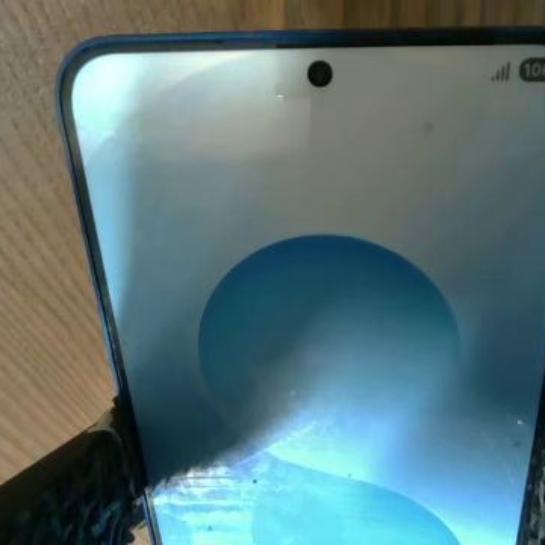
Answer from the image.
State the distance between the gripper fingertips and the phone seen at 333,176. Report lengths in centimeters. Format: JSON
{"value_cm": 5.3}
